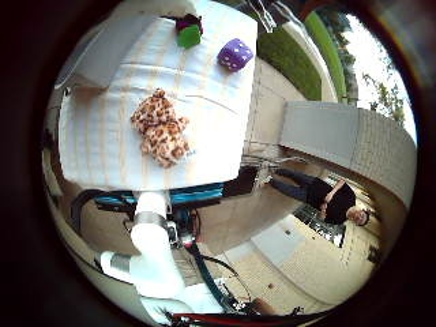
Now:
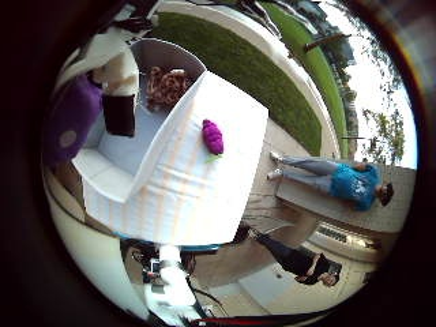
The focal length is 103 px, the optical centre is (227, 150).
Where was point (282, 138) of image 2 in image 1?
[282, 83]
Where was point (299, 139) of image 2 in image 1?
[298, 86]
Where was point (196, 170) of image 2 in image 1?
[169, 61]
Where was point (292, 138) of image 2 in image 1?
[291, 84]
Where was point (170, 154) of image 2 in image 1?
[138, 50]
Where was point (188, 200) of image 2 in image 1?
hidden
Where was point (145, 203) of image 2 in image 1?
[105, 120]
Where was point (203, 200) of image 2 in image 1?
[182, 101]
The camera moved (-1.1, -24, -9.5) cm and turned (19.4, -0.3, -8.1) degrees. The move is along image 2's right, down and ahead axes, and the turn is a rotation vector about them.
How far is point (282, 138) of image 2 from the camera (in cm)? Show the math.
In image 1: (282, 83)
Lens distortion: too large to triangulate
Estimated depth ≈ 172.3 cm
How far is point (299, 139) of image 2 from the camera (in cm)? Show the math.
In image 1: (298, 86)
Lens distortion: too large to triangulate
Estimated depth ≈ 193.5 cm
